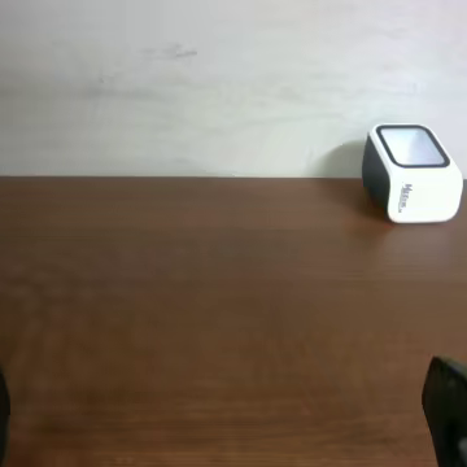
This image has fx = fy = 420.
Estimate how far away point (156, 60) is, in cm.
54.6
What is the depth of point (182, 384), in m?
0.302
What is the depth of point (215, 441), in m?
0.263
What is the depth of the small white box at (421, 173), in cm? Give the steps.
Real size ≈ 11.7 cm
Opposite edges: (362, 173), (461, 173)
Size in pixels = 461 - 362 = 99 px
Distance = focal length × real size / size in pixels = 420 × 11.7 / 99 = 49.6 cm
